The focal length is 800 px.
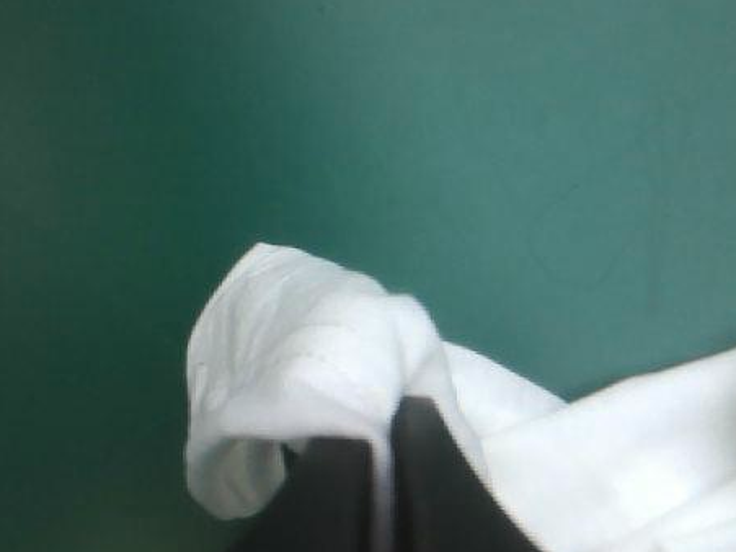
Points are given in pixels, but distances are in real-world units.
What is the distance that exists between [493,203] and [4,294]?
149 millimetres

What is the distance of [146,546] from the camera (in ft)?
0.768

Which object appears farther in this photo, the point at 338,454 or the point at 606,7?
the point at 606,7

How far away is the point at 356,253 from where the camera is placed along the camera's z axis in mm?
235

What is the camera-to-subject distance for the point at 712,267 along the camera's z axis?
0.728ft

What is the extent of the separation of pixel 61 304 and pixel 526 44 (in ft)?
0.518

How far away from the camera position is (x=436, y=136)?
23.5 centimetres

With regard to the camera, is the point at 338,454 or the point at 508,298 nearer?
the point at 338,454

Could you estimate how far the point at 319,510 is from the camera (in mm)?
86

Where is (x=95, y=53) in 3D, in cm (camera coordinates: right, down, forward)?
(-8.5, -6.9, 25.1)

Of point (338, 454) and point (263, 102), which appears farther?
point (263, 102)

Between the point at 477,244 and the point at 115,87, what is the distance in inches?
4.77

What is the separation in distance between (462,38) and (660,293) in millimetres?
93

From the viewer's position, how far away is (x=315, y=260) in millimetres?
232

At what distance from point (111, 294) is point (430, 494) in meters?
0.176

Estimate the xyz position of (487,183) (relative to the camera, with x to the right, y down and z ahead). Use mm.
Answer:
(34, -27, 232)

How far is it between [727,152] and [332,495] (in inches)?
7.11

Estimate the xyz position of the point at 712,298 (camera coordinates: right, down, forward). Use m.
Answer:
(0.094, 0.006, 0.221)

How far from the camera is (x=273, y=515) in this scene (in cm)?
8.5

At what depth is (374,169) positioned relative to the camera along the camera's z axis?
23.6 centimetres

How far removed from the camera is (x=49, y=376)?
243 millimetres
